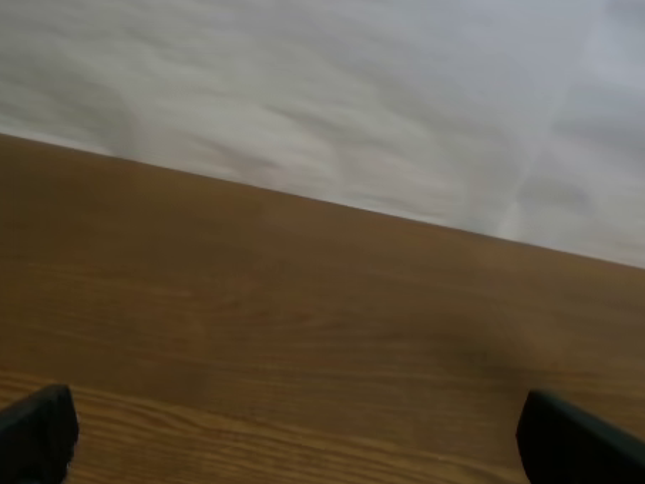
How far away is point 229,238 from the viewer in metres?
0.500

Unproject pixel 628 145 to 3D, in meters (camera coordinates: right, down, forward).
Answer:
(0.382, -0.120, 0.601)

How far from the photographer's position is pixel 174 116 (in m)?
0.593

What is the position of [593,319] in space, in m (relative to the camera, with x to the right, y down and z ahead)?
(0.294, 0.085, 0.519)

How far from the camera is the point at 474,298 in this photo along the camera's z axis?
0.503 m

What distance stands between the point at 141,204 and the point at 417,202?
0.361 meters

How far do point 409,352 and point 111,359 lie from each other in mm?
240

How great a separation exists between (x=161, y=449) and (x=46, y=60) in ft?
1.712

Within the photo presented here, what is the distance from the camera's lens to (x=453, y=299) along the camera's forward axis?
49.1cm

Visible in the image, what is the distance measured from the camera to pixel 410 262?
540 millimetres

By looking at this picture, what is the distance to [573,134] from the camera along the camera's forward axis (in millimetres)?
597

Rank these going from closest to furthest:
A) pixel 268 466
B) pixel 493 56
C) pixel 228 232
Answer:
pixel 268 466
pixel 228 232
pixel 493 56

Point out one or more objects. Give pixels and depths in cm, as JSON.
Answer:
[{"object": "white wall", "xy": [272, 88], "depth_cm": 57.7}]

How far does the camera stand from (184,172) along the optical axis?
62.4cm

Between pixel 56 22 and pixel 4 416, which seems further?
pixel 56 22

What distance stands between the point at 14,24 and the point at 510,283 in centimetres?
67.2

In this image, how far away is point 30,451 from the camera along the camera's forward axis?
8.0 centimetres

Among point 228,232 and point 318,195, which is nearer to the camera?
point 228,232
